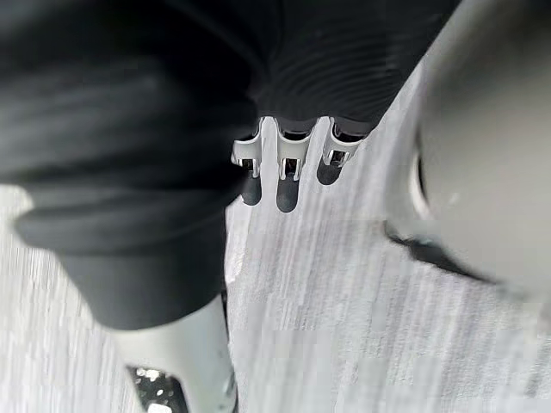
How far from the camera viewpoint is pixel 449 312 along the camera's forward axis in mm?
473

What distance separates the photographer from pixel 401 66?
0.068m

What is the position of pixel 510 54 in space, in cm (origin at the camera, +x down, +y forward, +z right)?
(-7.0, 11.1, 10.7)

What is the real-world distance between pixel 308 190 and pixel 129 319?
58.5cm

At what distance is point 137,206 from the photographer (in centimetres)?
4.8

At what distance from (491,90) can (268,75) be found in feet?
0.404

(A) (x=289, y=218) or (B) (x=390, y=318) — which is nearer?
(B) (x=390, y=318)

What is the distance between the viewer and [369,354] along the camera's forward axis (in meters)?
0.537

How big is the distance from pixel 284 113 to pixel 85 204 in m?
0.061

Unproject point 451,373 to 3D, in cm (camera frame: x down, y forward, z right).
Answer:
(29.0, 46.7, 33.3)

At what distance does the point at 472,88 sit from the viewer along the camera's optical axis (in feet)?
0.425

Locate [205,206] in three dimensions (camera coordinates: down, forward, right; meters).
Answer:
(-0.002, 0.054, -0.013)

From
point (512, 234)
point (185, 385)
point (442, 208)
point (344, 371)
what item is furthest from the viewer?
point (344, 371)

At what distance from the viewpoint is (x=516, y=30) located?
107mm

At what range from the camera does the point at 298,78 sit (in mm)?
69

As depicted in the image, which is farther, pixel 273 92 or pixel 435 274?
pixel 435 274

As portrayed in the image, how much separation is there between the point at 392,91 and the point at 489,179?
10.0 cm

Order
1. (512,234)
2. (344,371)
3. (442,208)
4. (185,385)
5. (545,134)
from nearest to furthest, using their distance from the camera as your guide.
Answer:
(185,385), (545,134), (512,234), (442,208), (344,371)

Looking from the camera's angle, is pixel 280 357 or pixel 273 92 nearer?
pixel 273 92

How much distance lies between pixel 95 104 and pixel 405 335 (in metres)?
0.607

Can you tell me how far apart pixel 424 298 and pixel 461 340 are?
0.088 m

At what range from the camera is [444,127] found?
152mm

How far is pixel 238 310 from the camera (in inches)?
27.90
